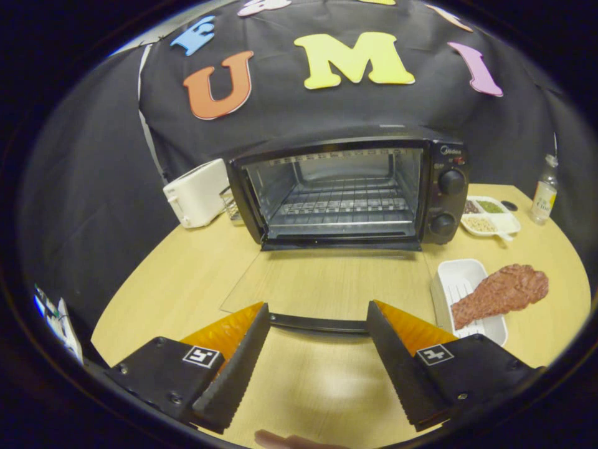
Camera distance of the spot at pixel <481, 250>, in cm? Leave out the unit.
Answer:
24.0
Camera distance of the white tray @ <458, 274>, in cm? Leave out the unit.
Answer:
19.4
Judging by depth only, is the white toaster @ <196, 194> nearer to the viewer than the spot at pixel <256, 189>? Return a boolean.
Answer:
false
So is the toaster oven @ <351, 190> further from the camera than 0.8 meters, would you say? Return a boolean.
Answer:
false
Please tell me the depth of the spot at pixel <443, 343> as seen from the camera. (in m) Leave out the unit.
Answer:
0.064
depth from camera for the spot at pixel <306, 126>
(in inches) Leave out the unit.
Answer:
22.3
